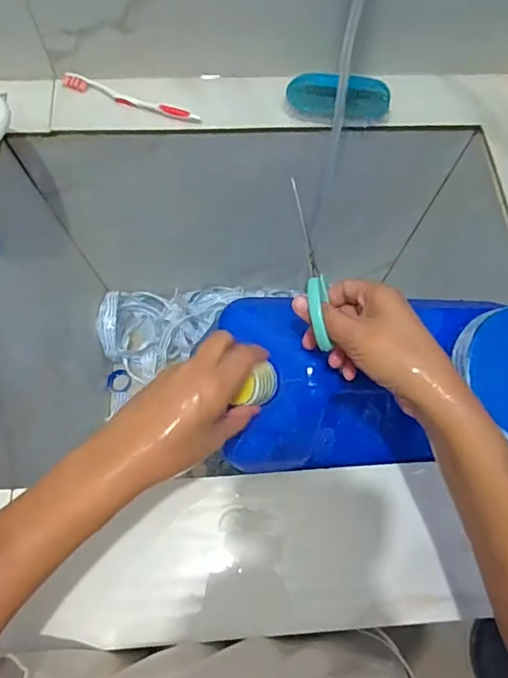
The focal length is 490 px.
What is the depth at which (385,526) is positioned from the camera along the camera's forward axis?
43.8 cm

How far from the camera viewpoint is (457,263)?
2.412 ft

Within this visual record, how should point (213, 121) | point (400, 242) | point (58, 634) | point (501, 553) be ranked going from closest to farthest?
point (501, 553) < point (58, 634) < point (213, 121) < point (400, 242)

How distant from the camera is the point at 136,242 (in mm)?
832

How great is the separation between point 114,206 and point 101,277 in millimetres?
160

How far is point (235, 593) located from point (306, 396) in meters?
0.182

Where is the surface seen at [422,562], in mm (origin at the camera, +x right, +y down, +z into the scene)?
(145, 193, 426)

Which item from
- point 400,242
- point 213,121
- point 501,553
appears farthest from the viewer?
point 400,242

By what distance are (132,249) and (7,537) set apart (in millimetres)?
620

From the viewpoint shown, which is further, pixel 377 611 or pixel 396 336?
pixel 377 611

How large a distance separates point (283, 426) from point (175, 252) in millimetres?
546

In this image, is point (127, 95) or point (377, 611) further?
point (127, 95)

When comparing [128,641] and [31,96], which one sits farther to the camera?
[31,96]

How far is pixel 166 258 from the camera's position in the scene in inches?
34.47

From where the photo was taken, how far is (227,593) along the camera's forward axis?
41.7cm

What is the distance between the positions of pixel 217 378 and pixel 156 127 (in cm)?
40.7

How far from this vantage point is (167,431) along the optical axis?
0.321 meters

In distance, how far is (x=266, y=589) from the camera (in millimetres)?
420

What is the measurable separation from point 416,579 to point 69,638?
0.290 metres

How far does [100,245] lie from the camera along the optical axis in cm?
81.8

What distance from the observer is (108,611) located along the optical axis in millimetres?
404

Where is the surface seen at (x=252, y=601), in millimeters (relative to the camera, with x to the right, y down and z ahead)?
(-1, 221, 416)

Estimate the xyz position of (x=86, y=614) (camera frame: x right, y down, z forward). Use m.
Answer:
(-0.136, 0.225, 0.402)
